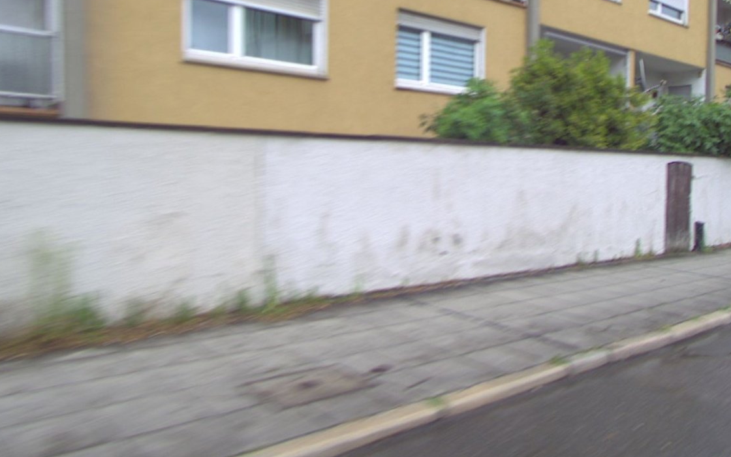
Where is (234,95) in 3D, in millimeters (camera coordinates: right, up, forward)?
(-1913, 1889, 9662)

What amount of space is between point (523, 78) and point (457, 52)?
2759 millimetres

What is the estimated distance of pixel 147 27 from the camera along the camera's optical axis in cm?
884

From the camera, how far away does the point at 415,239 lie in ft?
25.4

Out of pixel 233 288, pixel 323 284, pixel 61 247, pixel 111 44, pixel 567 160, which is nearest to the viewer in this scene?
pixel 61 247

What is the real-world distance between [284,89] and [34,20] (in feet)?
11.4

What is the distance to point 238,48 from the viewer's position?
9.80 meters

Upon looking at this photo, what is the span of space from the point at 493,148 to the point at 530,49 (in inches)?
107

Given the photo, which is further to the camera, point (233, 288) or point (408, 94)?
point (408, 94)

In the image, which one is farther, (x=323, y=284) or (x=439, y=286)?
(x=439, y=286)

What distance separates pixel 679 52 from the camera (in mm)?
17974

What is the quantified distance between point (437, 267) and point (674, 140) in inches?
305

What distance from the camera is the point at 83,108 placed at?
27.1ft

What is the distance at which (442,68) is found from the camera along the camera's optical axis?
1253cm

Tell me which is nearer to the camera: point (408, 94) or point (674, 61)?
point (408, 94)

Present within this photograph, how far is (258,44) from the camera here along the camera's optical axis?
10.4m

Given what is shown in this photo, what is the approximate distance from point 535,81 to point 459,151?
282 centimetres

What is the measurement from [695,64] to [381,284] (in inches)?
636

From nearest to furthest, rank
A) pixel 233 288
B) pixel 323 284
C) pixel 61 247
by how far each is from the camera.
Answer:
pixel 61 247
pixel 233 288
pixel 323 284

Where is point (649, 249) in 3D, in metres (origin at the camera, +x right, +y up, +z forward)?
(5.10, -0.38, 11.25)

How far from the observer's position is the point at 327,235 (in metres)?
6.99

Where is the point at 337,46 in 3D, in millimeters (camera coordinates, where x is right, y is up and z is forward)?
(-459, 2911, 10691)

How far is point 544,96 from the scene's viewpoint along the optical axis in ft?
31.6
